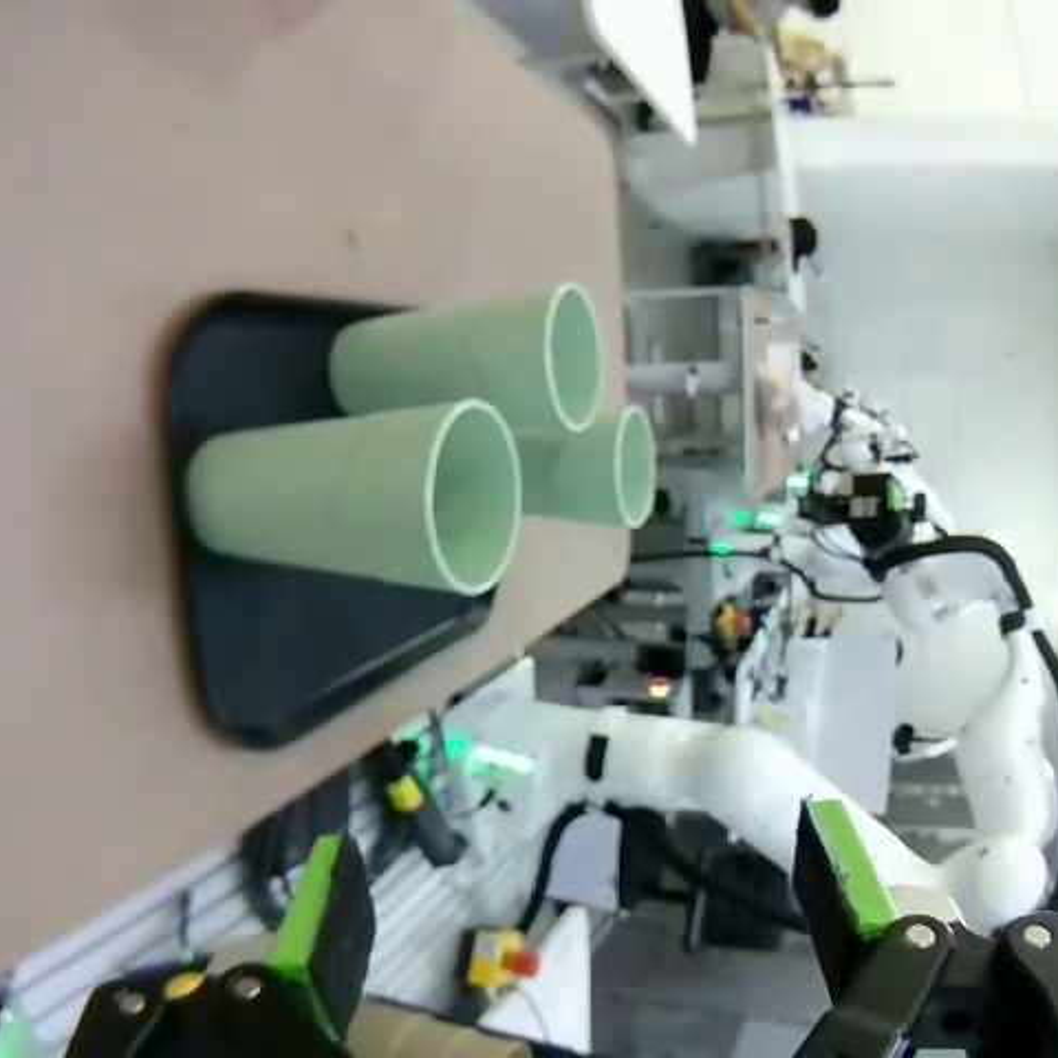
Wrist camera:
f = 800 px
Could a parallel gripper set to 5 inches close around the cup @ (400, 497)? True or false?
true
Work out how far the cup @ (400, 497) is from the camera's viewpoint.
13 inches
